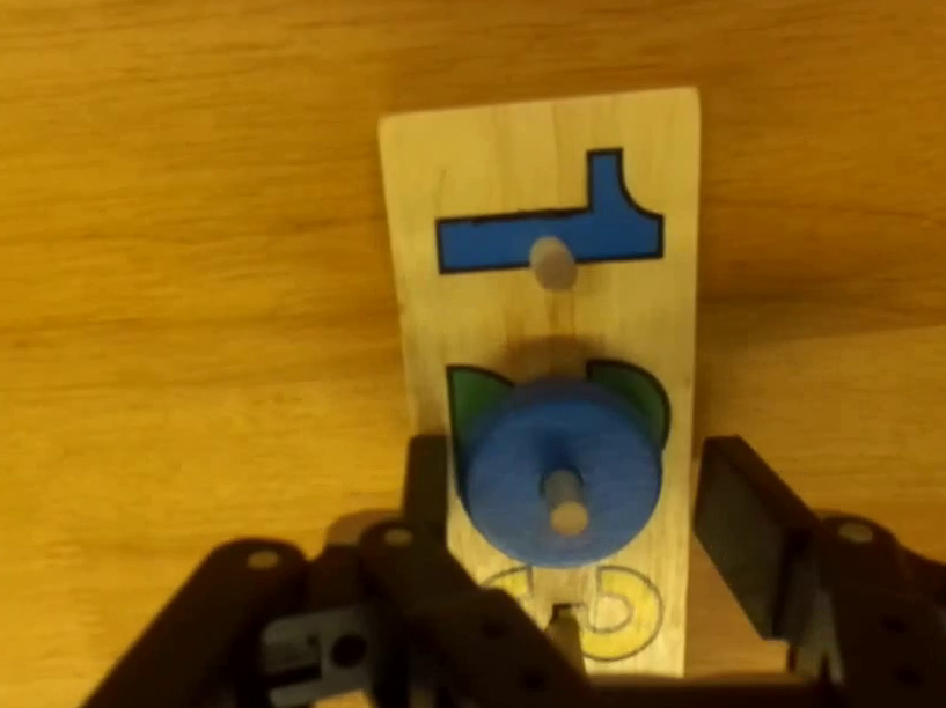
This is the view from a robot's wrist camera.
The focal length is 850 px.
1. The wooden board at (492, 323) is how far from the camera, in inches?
It's 6.2 inches away.
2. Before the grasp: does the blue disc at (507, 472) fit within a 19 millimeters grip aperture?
no
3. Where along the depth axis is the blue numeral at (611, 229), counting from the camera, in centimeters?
The depth is 14.9 centimeters.
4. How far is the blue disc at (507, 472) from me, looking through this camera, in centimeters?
The blue disc at (507, 472) sits about 15.4 centimeters away.
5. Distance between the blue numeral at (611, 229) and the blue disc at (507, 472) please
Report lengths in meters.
~0.047 meters
